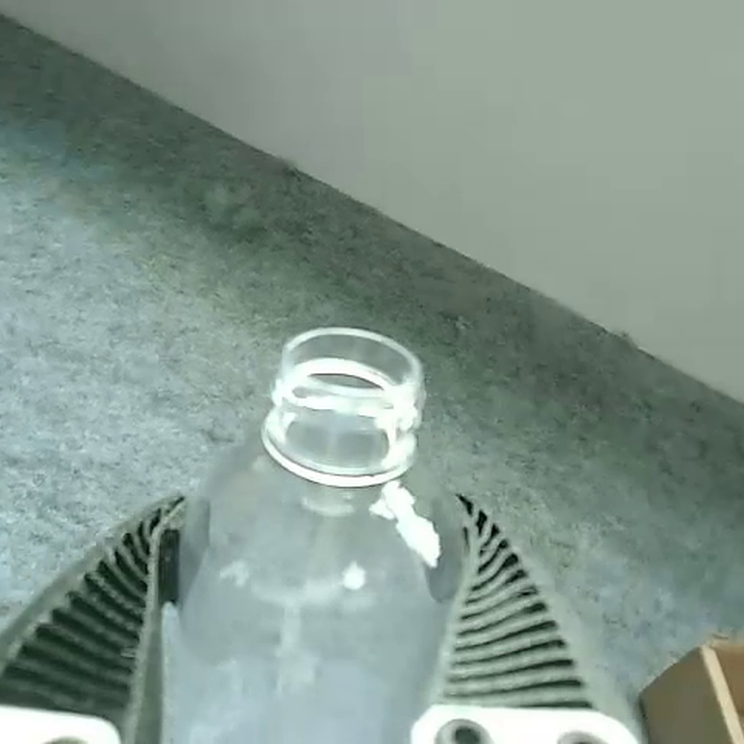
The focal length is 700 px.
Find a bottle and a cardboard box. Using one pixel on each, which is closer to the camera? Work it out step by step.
Bottle: pixel (321, 566), depth ≈ 9.3 cm
Cardboard box: pixel (718, 696), depth ≈ 22.6 cm
Compare the depths: 9.3 < 22.6
Closer: bottle
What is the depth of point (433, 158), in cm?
43.3
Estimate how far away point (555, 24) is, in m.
0.36
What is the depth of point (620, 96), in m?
0.36
